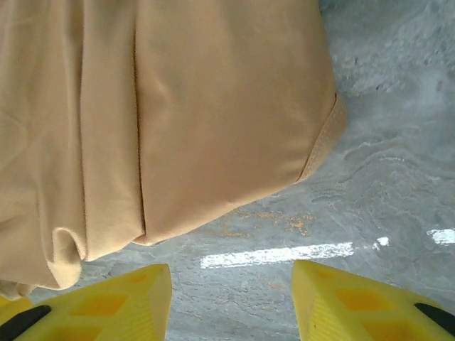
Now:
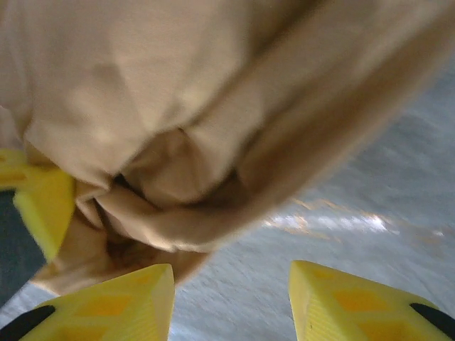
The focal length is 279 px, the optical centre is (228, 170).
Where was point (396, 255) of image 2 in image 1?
[284, 239]
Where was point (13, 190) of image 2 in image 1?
moved
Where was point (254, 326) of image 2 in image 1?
[213, 316]
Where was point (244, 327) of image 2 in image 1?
[206, 318]
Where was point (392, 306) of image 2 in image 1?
on the gripper
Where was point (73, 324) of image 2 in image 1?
on the gripper
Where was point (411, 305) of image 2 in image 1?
on the gripper
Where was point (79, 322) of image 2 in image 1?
on the gripper
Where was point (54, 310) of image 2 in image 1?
on the gripper
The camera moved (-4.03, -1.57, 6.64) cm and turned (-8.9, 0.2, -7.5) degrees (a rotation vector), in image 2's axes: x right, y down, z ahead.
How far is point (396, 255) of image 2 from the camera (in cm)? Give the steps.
Same point in image 1: (284, 239)
Lens distortion: small
With the camera's turn undone = (284, 239) rotated by (8.9, -0.2, 7.5) degrees = (275, 201)
Shift in x = 275 - 396 = -121 px
Pixels from centre = 275 - 228 = 47 px
Depth = (focal length · move right - pixels from centre · move ahead) / shift = (279 · (-4.03) - 47 · 6.64) / (-121) = (-1124.37 - 312.08) / (-121) = -1436.45 / (-121) = 11.9 cm
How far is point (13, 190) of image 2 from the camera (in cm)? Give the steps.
Same point in image 1: it moved, so can't triangulate
Estimated depth ≈ 9.5 cm
